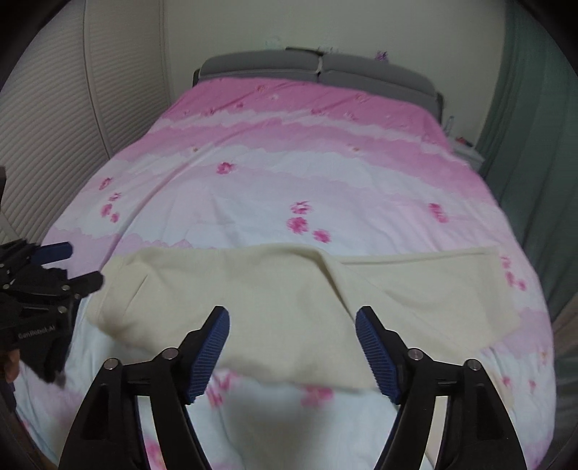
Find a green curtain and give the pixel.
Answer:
(535, 119)

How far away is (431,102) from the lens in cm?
111.8

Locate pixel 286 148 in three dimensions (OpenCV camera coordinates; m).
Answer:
(-0.018, -0.312, 0.650)

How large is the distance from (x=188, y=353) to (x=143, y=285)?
353 mm

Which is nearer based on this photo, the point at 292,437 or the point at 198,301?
the point at 292,437

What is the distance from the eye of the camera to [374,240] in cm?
43.1

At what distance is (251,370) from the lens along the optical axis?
0.872 ft

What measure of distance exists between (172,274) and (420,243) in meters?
0.51

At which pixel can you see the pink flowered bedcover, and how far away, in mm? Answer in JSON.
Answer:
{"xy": [289, 173], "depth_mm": 559}

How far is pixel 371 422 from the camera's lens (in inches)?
8.99

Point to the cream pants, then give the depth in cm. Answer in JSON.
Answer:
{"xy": [275, 300], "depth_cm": 33.8}

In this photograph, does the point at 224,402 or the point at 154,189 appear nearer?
the point at 224,402

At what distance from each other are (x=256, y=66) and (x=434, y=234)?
155.0 cm

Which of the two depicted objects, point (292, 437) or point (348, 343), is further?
point (348, 343)

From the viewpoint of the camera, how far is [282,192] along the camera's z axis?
0.50m

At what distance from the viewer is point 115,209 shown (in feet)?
1.55

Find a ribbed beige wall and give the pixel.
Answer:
(47, 119)

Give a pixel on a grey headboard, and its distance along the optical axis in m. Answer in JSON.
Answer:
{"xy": [318, 72], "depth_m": 1.166}

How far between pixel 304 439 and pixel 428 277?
0.36 meters

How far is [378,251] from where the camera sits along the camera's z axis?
413mm

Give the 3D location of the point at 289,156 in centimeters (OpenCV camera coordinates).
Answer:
(-1.0, -26.9, 61.8)

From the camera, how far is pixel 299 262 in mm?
376
